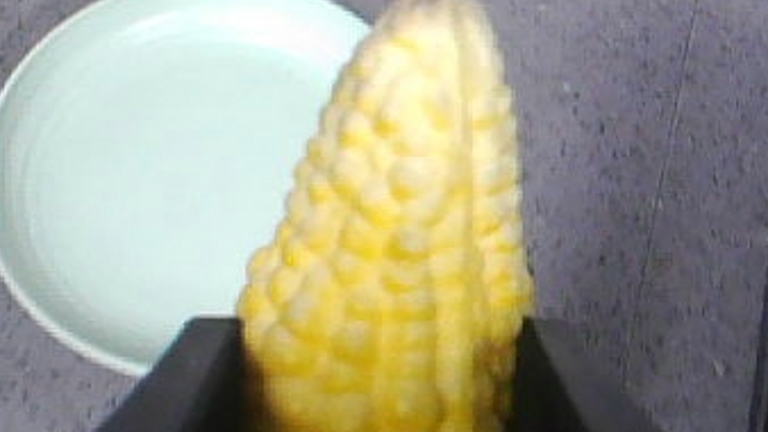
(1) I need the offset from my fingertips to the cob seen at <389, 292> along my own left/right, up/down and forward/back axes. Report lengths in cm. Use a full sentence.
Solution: My fingers reach the cob seen at <389, 292> once I move 0.1 centimeters right, 1.9 centimeters up and 1.0 centimeters back.
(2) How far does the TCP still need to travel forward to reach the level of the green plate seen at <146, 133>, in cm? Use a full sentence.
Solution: Depth-wise, along the approach, the green plate seen at <146, 133> lies in front of the fingers by 35.6 centimeters.
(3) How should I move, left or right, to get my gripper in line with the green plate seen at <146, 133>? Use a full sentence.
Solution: Aligning the TCP with the green plate seen at <146, 133> requires a shift to the left.
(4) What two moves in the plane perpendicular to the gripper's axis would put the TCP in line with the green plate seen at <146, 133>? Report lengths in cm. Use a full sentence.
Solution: The sideways and vertical offset from the gripper's axis to the green plate seen at <146, 133> is 9.7 centimeters left and 11.0 centimeters down.
